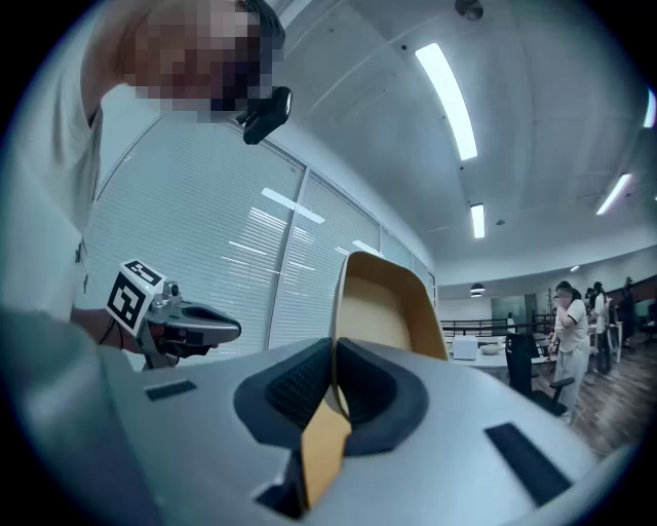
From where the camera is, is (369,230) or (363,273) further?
(369,230)

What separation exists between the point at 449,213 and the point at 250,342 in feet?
13.946

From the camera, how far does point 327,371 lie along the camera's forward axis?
0.096 metres

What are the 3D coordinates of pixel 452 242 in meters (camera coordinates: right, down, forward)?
(3.473, -0.507, 3.785)

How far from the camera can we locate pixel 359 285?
17.9 cm

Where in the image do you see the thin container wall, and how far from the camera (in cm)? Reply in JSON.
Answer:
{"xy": [386, 307], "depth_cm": 17.3}

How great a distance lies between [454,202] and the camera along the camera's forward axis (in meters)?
2.731

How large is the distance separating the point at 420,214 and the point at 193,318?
13.186ft

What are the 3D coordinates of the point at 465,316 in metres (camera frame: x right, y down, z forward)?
(4.648, 1.947, 4.205)

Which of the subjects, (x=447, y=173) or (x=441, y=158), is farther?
(x=447, y=173)

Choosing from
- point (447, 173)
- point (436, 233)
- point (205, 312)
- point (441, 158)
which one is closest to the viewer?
point (205, 312)

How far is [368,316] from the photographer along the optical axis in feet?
0.518

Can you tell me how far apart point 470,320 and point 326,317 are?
5.858 meters

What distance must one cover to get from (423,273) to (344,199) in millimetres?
2547

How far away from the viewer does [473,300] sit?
4.149 metres

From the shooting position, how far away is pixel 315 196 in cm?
119.3

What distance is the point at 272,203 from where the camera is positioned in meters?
0.941

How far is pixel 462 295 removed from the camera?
4445mm
